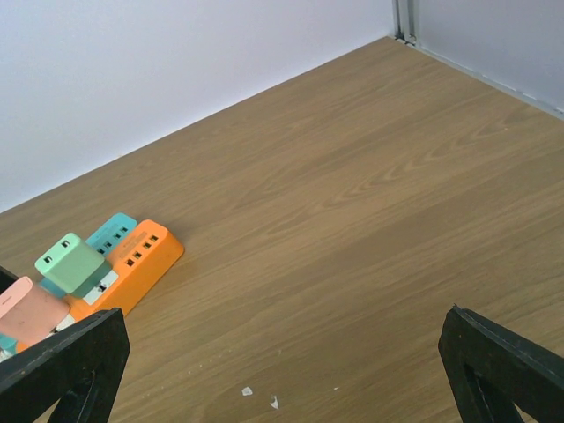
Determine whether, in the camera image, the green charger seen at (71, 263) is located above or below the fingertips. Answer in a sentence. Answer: In the camera image, the green charger seen at (71, 263) is above the fingertips.
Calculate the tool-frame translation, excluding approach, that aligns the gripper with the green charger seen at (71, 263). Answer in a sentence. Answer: The sideways and vertical offset from the gripper's axis to the green charger seen at (71, 263) is 18.2 cm left and 9.7 cm down.
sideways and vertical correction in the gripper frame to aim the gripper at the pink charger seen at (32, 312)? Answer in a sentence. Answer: The in-plane displacement from the gripper axis to the pink charger seen at (32, 312) amounts to 20.6 cm left and 12.4 cm down.
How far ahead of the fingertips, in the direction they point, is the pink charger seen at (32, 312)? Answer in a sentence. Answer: In the gripper's forward direction, the gap from the tips to the pink charger seen at (32, 312) measures 14.3 cm.
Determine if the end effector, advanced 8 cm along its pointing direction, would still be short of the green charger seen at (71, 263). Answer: yep
